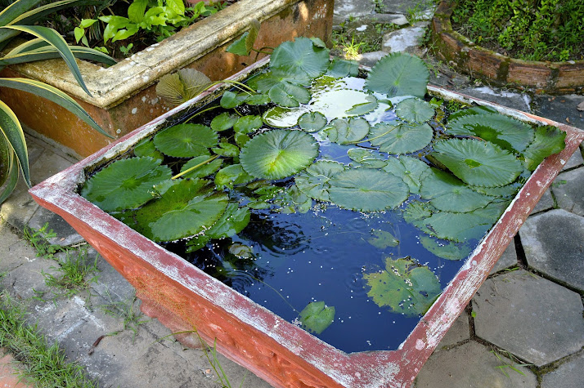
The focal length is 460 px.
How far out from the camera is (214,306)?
2.75ft

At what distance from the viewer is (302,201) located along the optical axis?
1120 mm

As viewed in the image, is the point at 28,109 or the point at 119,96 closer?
the point at 119,96

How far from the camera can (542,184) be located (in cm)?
105

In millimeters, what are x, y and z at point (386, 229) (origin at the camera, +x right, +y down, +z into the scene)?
(216, 82, 1050)

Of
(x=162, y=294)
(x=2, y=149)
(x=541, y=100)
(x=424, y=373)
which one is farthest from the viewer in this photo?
(x=541, y=100)

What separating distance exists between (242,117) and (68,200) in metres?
0.54

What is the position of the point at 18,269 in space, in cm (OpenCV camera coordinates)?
(-97, 27, 164)

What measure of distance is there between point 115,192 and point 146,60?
2.04 ft

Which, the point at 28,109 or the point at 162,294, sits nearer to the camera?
the point at 162,294

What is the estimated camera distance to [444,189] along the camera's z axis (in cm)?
112

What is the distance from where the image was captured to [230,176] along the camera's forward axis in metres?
1.18

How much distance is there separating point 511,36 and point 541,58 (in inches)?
7.9

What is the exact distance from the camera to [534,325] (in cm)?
142

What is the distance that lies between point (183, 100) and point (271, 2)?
70 cm

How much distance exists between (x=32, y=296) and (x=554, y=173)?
160cm

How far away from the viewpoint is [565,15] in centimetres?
242

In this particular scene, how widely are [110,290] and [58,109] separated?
749 mm

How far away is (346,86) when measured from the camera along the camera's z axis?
1.49m

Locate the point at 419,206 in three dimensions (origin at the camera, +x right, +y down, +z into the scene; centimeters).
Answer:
(30, 3, 109)

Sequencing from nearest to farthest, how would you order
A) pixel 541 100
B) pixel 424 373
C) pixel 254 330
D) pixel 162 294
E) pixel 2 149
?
pixel 254 330 < pixel 162 294 < pixel 424 373 < pixel 2 149 < pixel 541 100

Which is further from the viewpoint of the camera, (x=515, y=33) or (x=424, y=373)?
(x=515, y=33)

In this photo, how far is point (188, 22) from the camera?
1.87 metres
